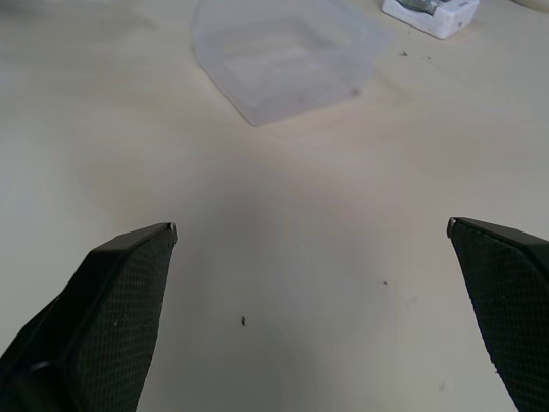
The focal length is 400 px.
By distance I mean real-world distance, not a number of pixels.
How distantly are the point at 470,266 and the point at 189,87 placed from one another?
0.232 meters

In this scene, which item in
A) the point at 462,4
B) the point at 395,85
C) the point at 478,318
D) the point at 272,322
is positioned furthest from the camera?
the point at 462,4

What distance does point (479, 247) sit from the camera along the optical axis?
0.087 meters

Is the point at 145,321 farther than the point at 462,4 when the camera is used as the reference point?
No

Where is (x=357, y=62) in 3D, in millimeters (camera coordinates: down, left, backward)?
(-114, -66, -315)

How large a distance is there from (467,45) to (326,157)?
219 millimetres

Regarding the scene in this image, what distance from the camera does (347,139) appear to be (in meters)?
0.254

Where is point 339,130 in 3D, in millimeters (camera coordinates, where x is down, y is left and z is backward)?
(-49, -42, -259)

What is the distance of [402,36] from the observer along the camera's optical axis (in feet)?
1.168

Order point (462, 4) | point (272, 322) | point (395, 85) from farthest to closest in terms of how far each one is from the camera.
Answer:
point (462, 4), point (395, 85), point (272, 322)

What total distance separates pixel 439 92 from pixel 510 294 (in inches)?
10.19

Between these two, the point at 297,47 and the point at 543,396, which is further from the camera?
the point at 297,47

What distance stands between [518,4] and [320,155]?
0.367 metres

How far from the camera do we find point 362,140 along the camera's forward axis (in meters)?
0.254

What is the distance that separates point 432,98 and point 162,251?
262mm

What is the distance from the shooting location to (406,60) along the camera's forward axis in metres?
0.326

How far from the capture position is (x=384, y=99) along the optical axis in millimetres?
286

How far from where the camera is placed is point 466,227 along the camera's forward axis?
9.2 cm

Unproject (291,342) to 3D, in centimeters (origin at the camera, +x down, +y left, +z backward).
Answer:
(5.3, -0.7, -15.6)

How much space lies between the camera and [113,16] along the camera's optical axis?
0.331 meters

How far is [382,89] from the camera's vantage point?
0.294m

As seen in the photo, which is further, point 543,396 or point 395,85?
point 395,85

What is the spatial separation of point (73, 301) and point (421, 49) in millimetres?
355
